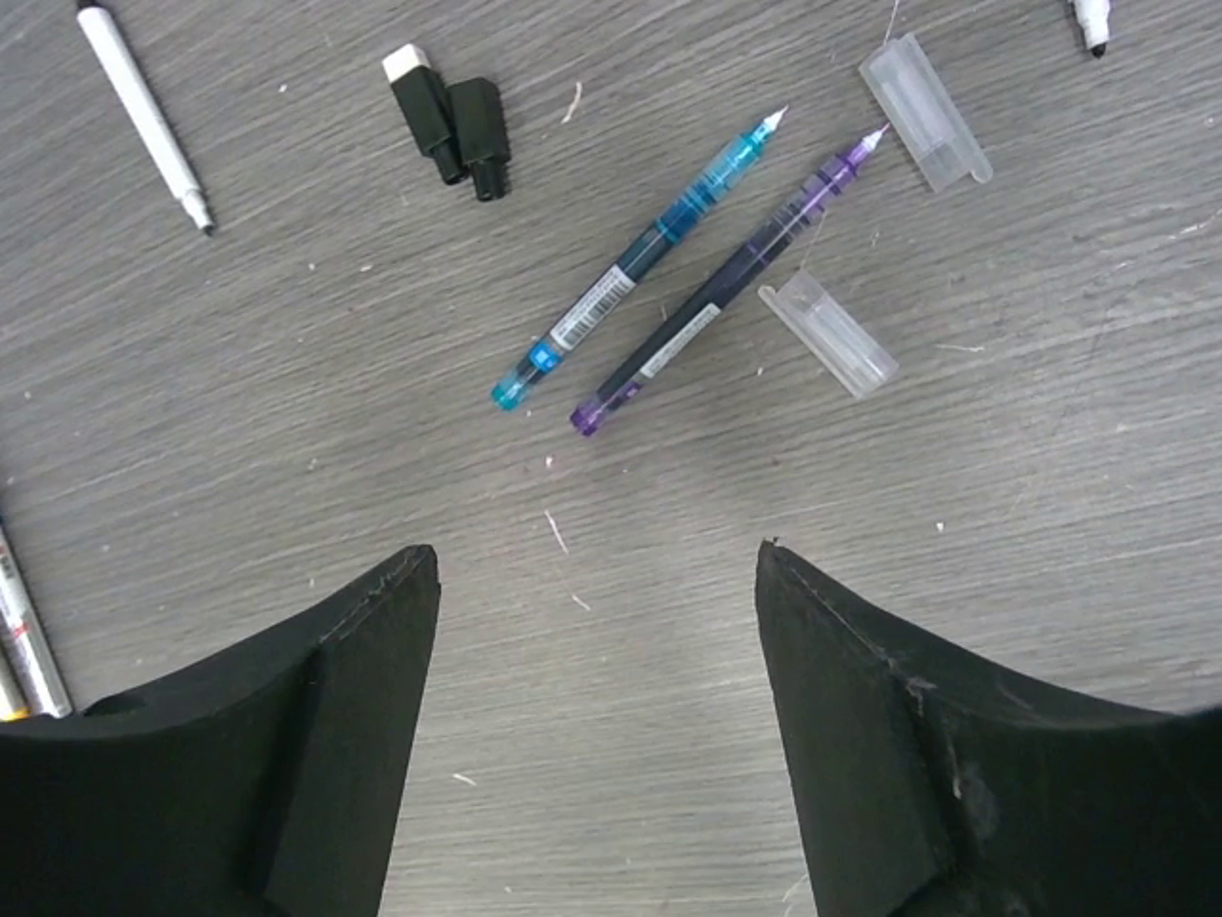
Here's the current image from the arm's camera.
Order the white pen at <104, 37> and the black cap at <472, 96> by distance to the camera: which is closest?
The black cap
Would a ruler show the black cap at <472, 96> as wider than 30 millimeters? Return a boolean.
False
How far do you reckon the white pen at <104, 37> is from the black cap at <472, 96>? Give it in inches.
5.6 inches
